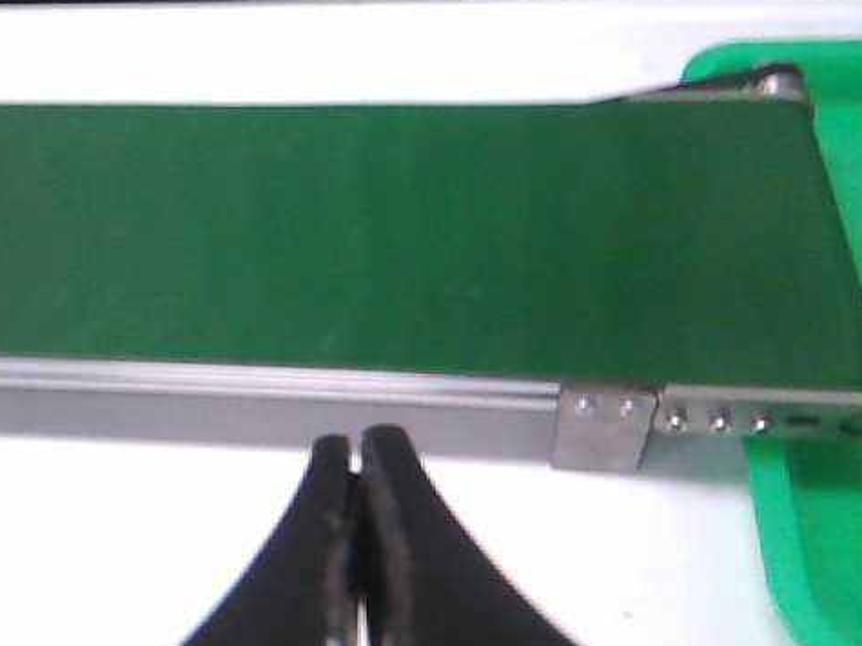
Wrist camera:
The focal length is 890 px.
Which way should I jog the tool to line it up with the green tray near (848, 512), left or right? right
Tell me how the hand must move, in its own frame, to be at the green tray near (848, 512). 186 mm right / 143 mm down / 194 mm forward
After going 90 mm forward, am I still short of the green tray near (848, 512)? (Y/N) Y
